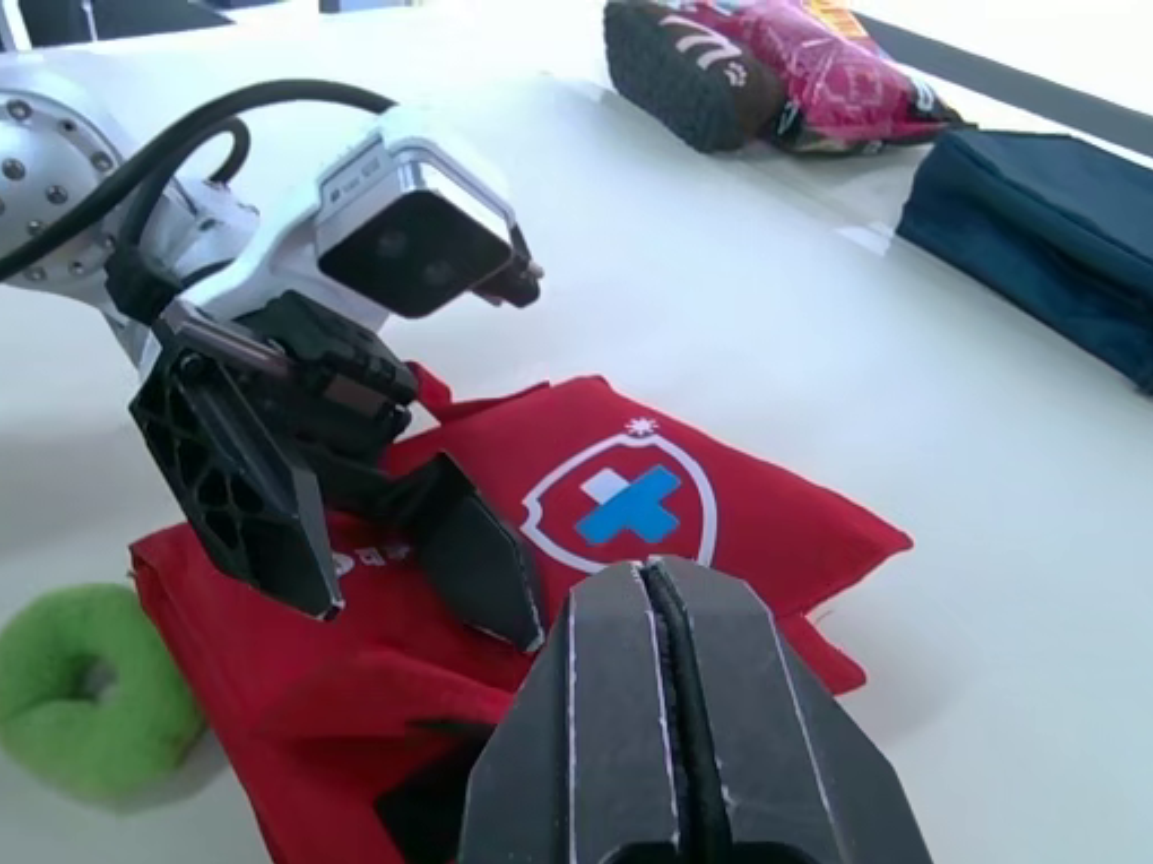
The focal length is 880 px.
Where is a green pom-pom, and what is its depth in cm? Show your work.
Pixel: (89, 702)
Opposite edges: (1, 743), (167, 651)
Size in the image = √((167 - 1)² + (743 - 651)²) = 190 px
Real size ≈ 5.2 cm
Depth = focal length × real size / size in the image = 880 × 5.2 / 190 = 24.1 cm
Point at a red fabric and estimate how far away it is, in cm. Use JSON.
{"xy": [310, 702], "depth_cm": 21.4}
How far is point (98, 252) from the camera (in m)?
0.27
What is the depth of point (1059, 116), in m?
0.71
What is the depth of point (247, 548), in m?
0.19
